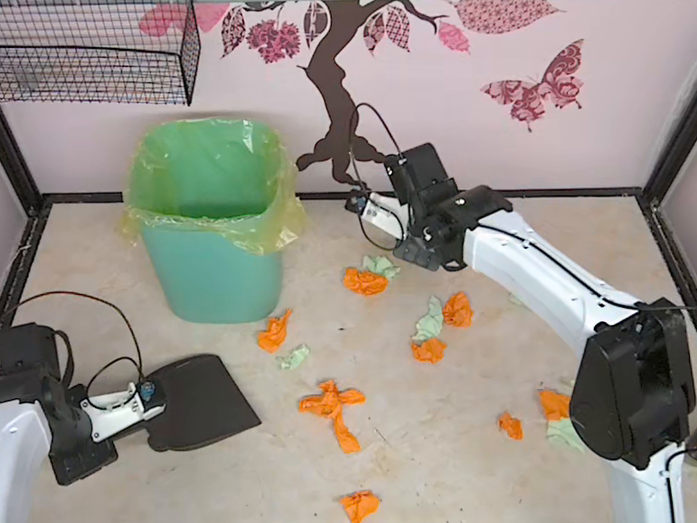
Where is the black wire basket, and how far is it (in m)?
(142, 49), 0.819 m
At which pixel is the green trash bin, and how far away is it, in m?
(213, 202), 1.029 m
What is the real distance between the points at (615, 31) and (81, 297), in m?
0.91
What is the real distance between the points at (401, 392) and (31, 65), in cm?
78.9
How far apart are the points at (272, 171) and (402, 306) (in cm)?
32.8
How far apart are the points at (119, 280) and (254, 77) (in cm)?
41.1
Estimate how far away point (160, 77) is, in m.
0.86
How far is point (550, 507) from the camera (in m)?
0.88
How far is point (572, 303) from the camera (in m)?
0.59
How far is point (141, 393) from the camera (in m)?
0.77
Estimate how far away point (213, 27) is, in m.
1.01
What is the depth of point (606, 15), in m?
1.01
